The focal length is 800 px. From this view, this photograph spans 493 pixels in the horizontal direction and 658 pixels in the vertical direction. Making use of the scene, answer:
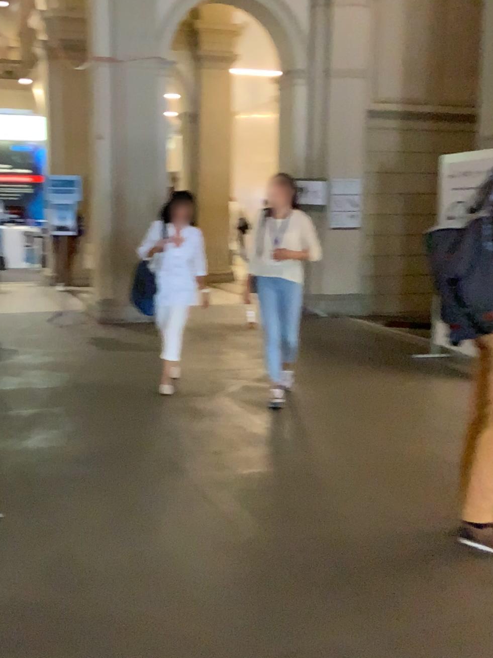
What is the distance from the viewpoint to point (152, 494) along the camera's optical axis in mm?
4015

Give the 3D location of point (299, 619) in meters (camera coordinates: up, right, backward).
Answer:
(-1.03, 0.19, -2.86)

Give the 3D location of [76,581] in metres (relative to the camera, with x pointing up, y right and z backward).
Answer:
(-0.98, -0.66, -3.09)

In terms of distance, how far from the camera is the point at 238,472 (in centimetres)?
437

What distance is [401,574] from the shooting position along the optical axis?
3.24m

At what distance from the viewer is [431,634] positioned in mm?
2796

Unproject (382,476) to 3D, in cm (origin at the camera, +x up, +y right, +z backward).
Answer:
(-79, 73, -435)

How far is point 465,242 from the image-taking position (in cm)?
323

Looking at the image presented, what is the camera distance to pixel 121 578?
10.3 ft

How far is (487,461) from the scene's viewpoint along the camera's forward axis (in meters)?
3.51

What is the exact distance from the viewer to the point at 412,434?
16.6ft

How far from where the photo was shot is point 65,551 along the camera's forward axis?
335cm
